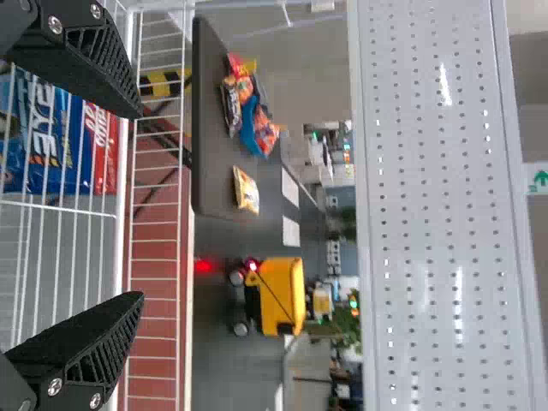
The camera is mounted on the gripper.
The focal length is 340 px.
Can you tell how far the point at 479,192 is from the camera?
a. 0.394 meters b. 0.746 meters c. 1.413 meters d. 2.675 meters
a. 0.394 meters
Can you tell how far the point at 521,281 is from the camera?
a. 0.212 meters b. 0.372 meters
b. 0.372 meters
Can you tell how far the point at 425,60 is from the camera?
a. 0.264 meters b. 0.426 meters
b. 0.426 meters
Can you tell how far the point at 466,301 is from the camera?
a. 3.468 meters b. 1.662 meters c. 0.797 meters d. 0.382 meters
d. 0.382 meters
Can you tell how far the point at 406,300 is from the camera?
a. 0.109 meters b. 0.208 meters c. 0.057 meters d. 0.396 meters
d. 0.396 meters
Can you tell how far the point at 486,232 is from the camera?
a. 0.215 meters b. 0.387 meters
b. 0.387 meters
